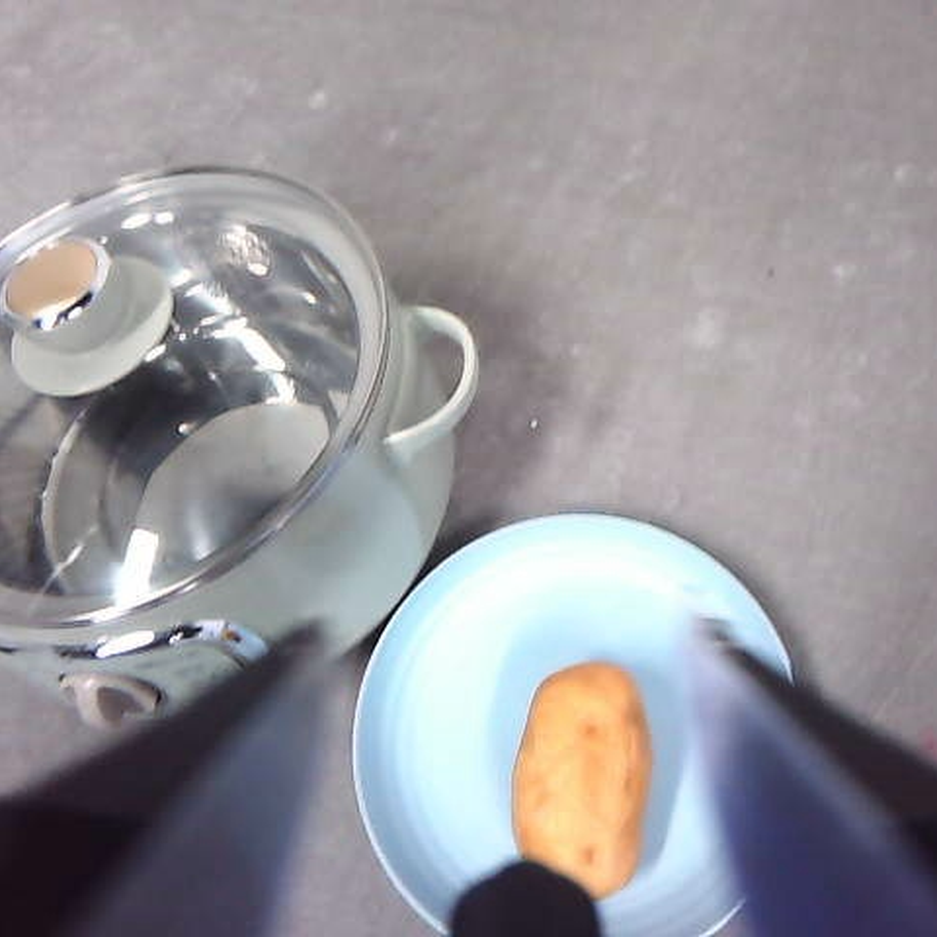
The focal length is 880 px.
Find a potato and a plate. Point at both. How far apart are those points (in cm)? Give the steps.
Potato: at (584, 756), depth ≈ 35.4 cm
Plate: at (549, 594), depth ≈ 44.3 cm
Gap in the image plane ≈ 5.3 cm
Depth gap = 44.3 − 35.4 = 8.9 cm
Distance = √(gap in the image plane² + depth gap²) = √(5.3² + 8.9²) = 10.4 cm
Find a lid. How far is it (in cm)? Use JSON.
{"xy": [151, 414], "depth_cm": 50.5}
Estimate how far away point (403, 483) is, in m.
0.393
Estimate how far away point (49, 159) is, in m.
0.697
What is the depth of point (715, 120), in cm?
59.1
